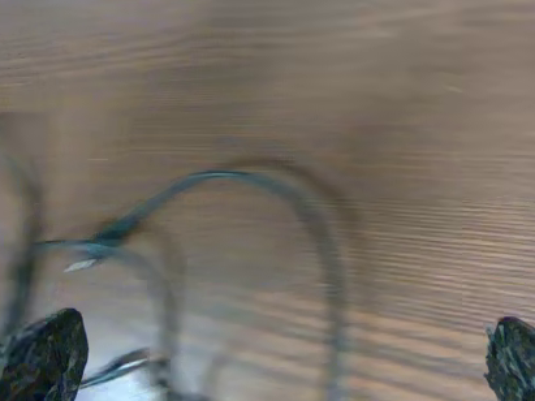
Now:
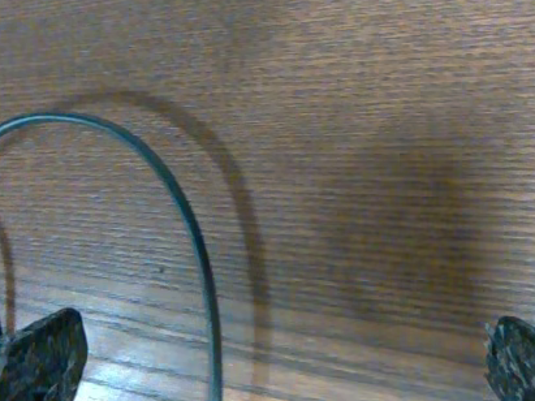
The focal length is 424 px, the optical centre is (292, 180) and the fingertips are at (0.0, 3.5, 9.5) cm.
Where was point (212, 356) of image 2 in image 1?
[330, 349]
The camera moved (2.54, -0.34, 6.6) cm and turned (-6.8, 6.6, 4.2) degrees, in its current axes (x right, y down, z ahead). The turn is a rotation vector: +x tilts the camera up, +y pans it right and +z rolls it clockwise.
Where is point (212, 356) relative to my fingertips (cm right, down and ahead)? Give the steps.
Match in image 1: (330, 349)
Lens distortion: small
With the camera's turn undone = (330, 349) rotated by (6.8, -6.6, -4.2) degrees = (290, 291)
Shift in x = 290 - 212 = 78 px
Pixels from centre = 290 - 292 = -2 px
Depth = (focal length * move right - pixels from centre * move ahead) / shift = (424 * 2.54 - (-2) * 6.6) / 78 = (1076.96 - (-13.2)) / 78 = 1090.16 / 78 = 14.0 cm
Right of the camera = (x - centre x) * depth / focal length = (212 - 292) * 14.0 / 424 = -2.6 cm
Down from the camera = (y - centre y) * depth / focal length = (356 - 180) * 14.0 / 424 = 5.8 cm
From the fingertips = (right, down, depth) - fingertips = (-2.6, 5.8, 14.0) - (0.0, 3.5, 9.5) = (-2.6, 2.3, 4.5) cm
Between the fingers? no
